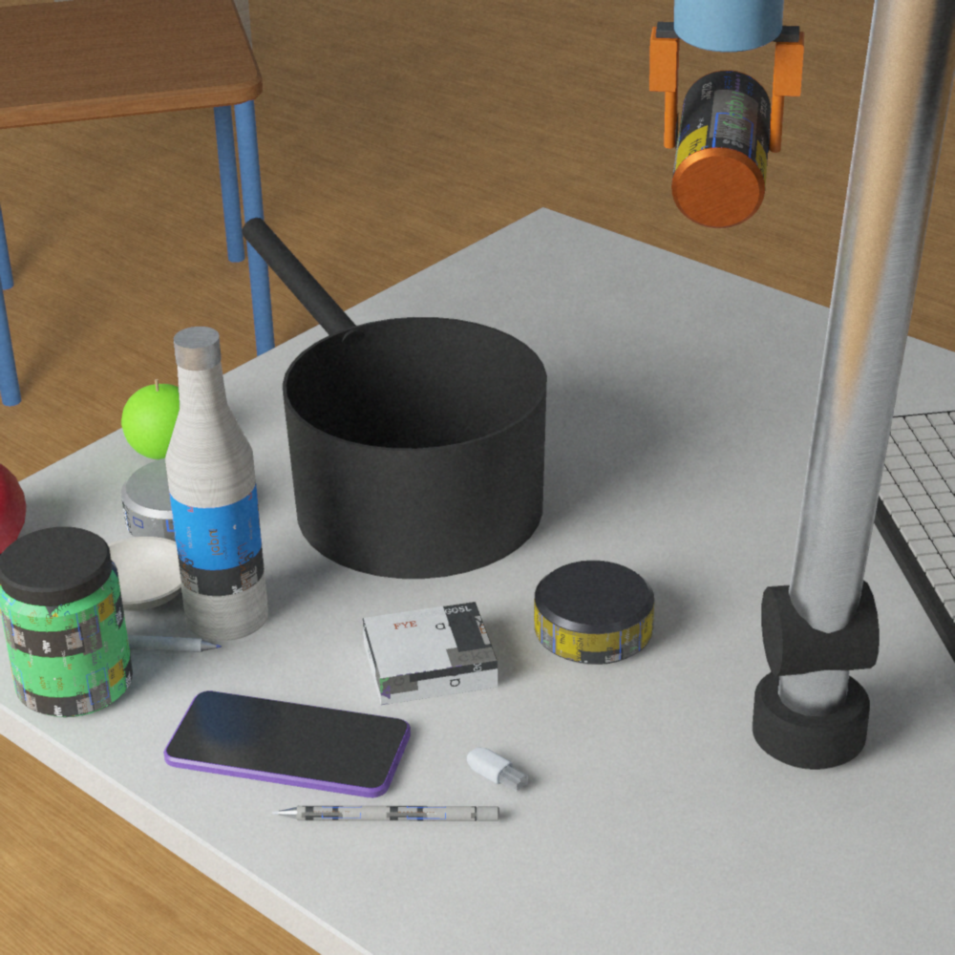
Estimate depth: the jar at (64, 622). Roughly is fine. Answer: 1.3 m
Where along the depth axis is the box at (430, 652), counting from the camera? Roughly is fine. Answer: 1.3 m
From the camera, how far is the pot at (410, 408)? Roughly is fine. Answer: 1.6 m
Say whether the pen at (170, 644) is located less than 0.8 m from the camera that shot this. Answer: nope
